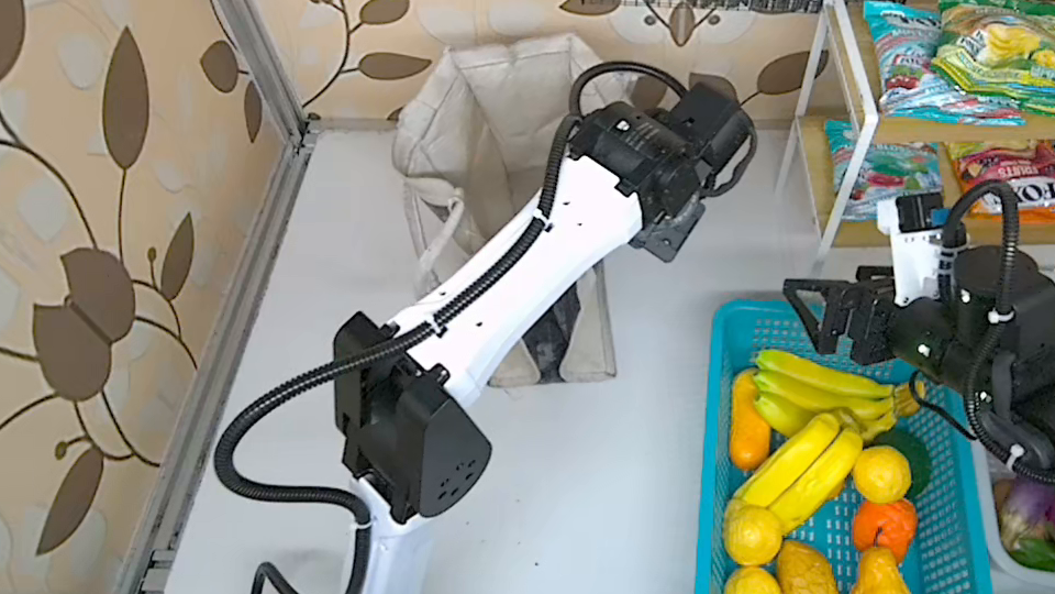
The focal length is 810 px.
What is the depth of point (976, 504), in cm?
77.0
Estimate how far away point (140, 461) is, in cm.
90.9
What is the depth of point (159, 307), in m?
0.942
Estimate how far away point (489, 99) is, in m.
0.977
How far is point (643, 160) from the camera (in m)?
0.558
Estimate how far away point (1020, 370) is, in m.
0.571
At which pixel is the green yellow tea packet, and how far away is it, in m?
(991, 45), 0.757 m
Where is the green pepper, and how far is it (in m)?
(1045, 551), 0.775 m
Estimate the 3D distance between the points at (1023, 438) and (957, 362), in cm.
8.3
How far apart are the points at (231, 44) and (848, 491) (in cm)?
96.6
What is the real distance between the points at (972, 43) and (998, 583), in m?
0.494
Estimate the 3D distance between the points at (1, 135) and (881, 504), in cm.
87.6
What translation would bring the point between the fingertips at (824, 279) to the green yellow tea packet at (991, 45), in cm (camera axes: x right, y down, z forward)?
15.3, -22.0, -1.5
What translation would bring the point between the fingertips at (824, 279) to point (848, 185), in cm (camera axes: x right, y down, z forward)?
3.4, -9.1, 4.0
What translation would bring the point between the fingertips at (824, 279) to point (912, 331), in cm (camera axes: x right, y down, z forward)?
4.4, 3.2, -11.2
